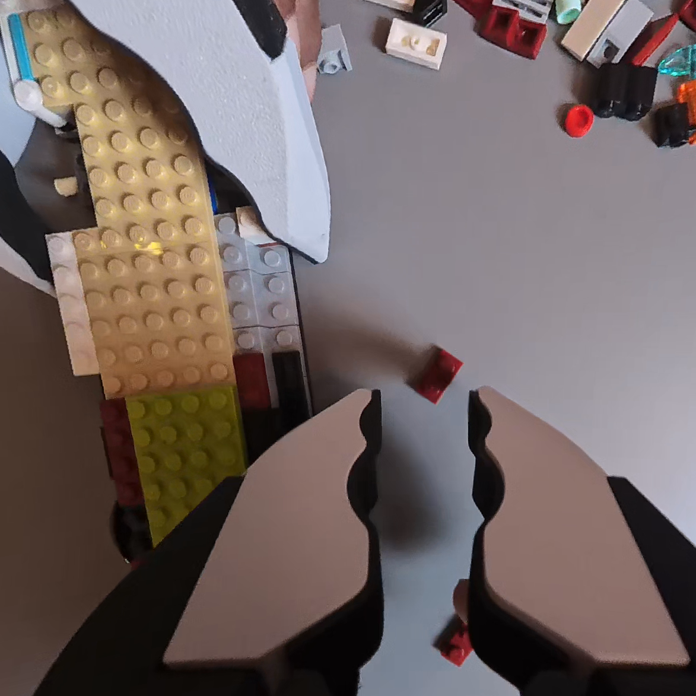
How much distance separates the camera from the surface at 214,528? Roughly 83 mm
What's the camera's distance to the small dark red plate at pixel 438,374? Roughly 150 mm
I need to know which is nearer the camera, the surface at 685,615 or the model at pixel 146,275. The surface at 685,615
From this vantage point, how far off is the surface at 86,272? Roughly 153 mm
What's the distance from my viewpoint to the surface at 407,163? Roughly 157 mm
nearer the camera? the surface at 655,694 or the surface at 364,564 The surface at 655,694
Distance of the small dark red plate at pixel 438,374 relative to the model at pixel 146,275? Roughly 89 mm
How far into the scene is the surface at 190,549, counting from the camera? Roughly 79 mm
